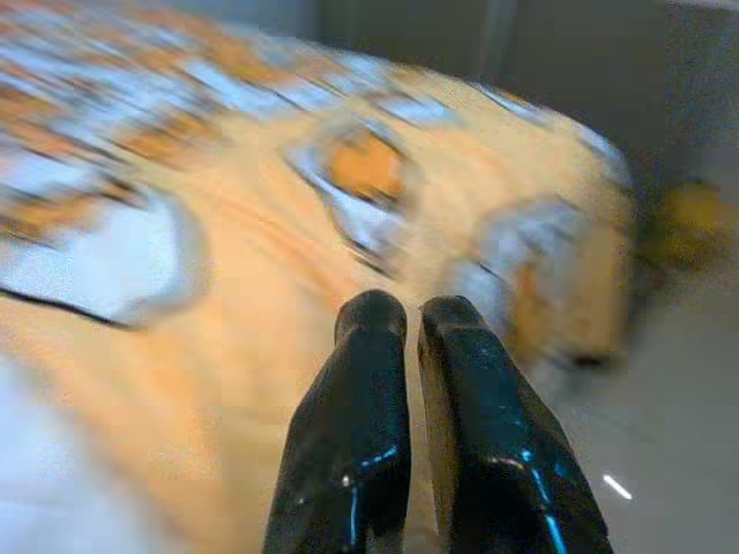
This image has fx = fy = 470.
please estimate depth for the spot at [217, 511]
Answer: The camera is separated from the spot at [217, 511] by 9.6 inches.
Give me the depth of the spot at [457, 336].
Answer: From where the picture was taken, the spot at [457, 336] is about 3.1 inches away.
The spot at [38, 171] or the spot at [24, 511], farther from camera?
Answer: Of the spot at [38, 171] and the spot at [24, 511], the more remote from the camera is the spot at [38, 171].
